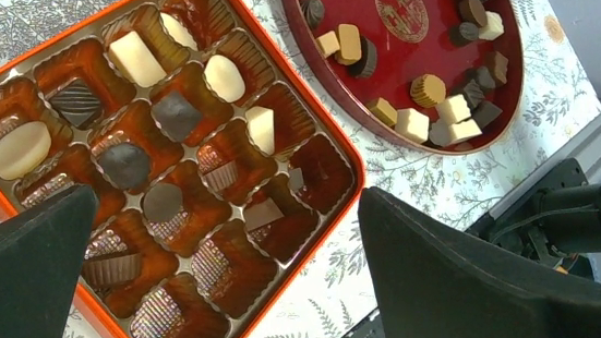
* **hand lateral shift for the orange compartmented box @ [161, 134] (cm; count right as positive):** -4
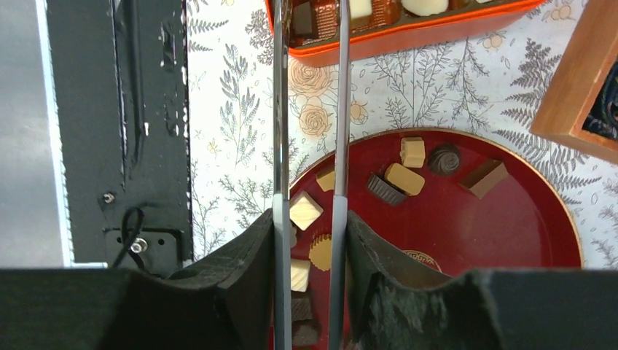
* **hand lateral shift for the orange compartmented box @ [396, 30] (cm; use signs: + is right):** 6
